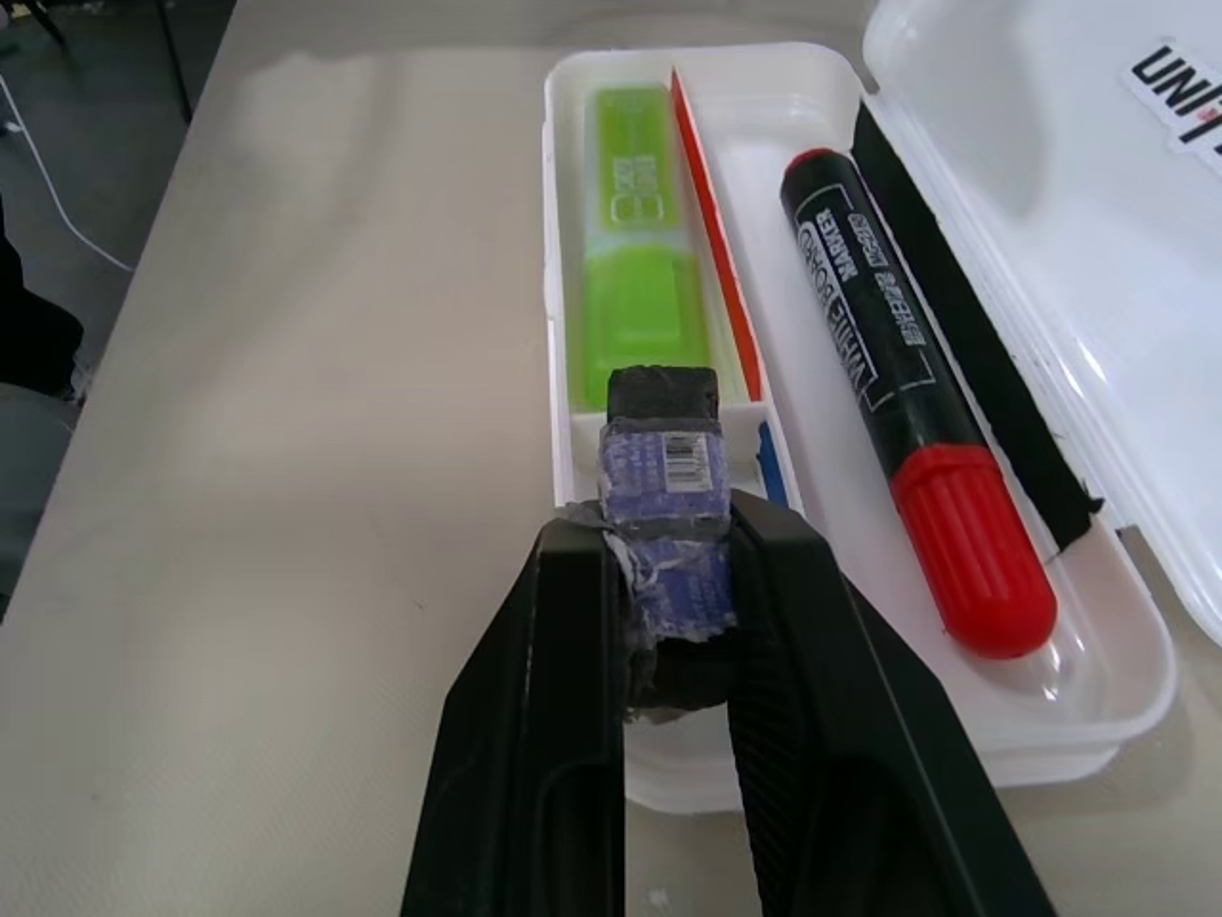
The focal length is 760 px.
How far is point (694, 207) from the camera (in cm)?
19.0
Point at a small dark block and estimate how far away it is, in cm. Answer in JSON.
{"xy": [669, 478], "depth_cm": 8.7}
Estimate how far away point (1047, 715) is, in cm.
12.4
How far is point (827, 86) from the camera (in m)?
0.217
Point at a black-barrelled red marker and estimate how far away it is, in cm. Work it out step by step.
Location: (913, 449)
Endpoints: (866, 424), (960, 386)
Apparent span = √((960 − 866)² + (424 − 386)²) = 101 px
Actual span ≈ 1.9 cm
Distance from the camera = focal length × actual span / apparent span = 760 × 1.9 / 101 = 14.3 cm
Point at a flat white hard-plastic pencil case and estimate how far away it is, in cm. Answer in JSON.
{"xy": [1070, 230], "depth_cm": 16.9}
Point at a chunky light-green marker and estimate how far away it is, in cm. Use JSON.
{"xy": [636, 237], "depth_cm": 17.5}
